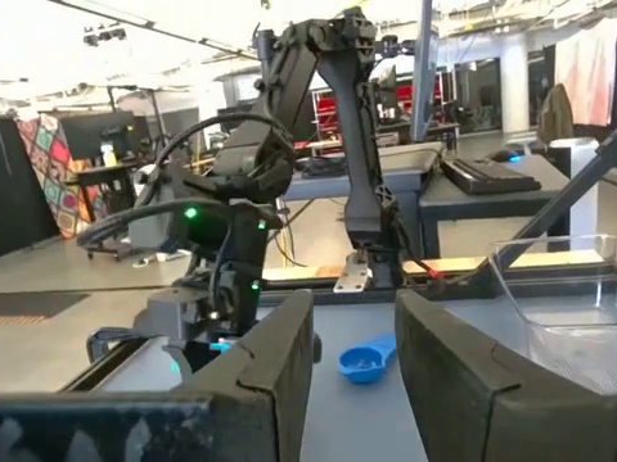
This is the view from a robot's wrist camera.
[request] Pixel (118, 127) is how far from the camera in m? Answer in JSON.
[reply] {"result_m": 4.57}
[request] what's the real distance pixel (527, 338) to pixel (71, 58)
Give it in m. Answer in JSON.
[reply] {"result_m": 5.85}
[request] Could you tell me how far apart pixel (196, 339) and pixel (75, 95) really are in m? Answer in JSON.
[reply] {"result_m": 5.72}
[request] What's the depth to pixel (194, 340) in m? Answer in JSON.
[reply] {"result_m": 0.39}
[request] Which of pixel (527, 338) and pixel (71, 58) is the camera farther from? Answer in JSON.
[reply] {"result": "pixel (71, 58)"}
[request] Please tell me whether pixel (75, 95) or pixel (509, 48) is farther from the camera. Answer in JSON.
[reply] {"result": "pixel (75, 95)"}
